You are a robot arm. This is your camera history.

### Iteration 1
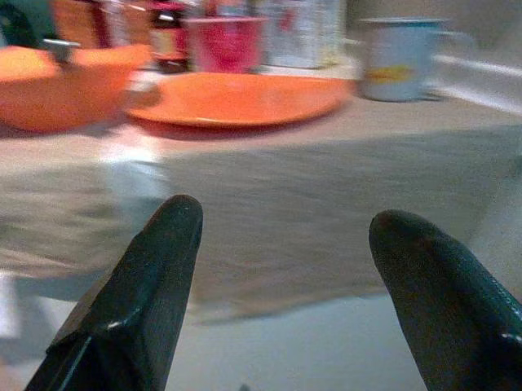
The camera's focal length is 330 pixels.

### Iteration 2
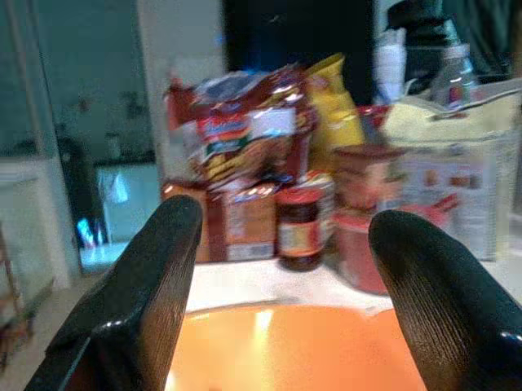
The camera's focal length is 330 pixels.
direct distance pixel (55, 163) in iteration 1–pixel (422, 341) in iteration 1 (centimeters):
26.7
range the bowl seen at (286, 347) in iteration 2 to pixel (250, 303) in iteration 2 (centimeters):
15.0
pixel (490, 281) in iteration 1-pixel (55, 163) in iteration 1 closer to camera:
pixel (490, 281) in iteration 1
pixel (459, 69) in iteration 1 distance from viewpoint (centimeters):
39.1
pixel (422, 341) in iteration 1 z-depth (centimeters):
7.5
